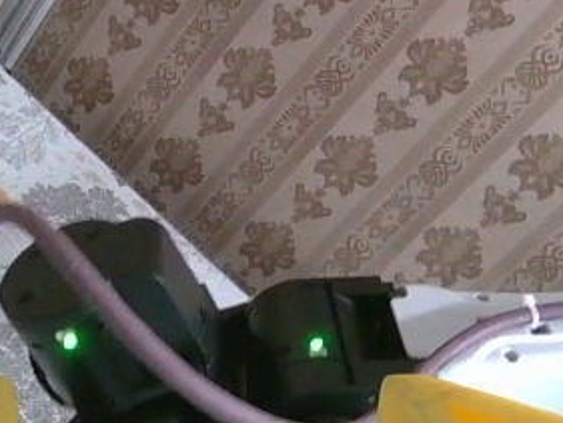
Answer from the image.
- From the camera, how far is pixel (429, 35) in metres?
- Roughly 0.78 m.
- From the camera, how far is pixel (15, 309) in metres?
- Roughly 0.30 m.
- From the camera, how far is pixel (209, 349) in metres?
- Roughly 0.32 m.
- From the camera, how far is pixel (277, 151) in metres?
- Roughly 0.86 m.
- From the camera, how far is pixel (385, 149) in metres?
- Roughly 0.83 m.
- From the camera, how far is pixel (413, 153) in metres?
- Roughly 0.82 m.
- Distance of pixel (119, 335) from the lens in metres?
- Maybe 0.29 m.
